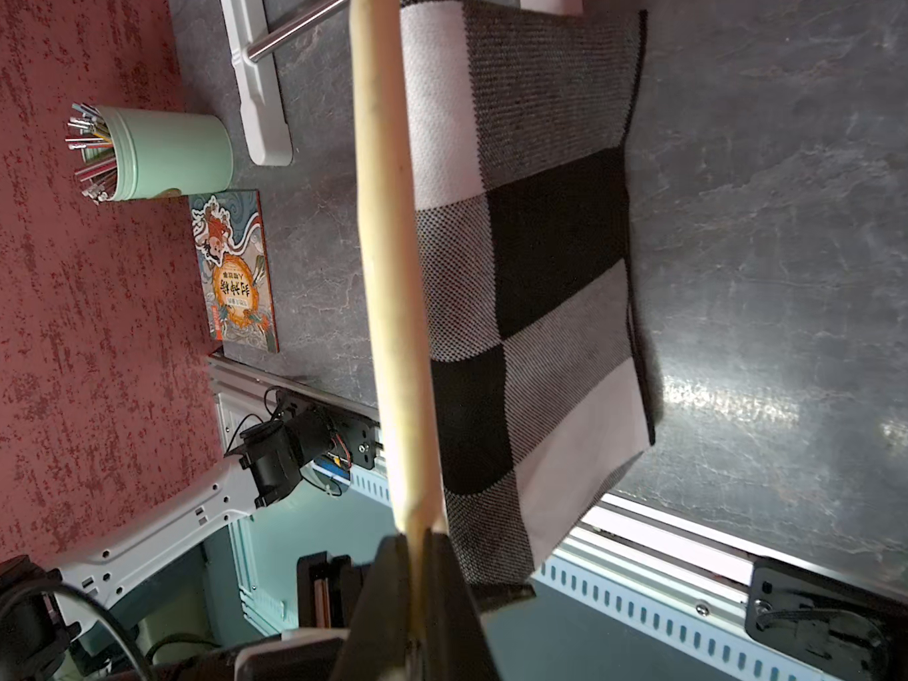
Question: Give me the longest visible dimension of the mint-green cylindrical cup at pixel [171, 148].
Answer: 14.9 cm.

Question: Camera-to-mint-green cylindrical cup at pixel [171, 148] range?
Answer: 58.8 cm.

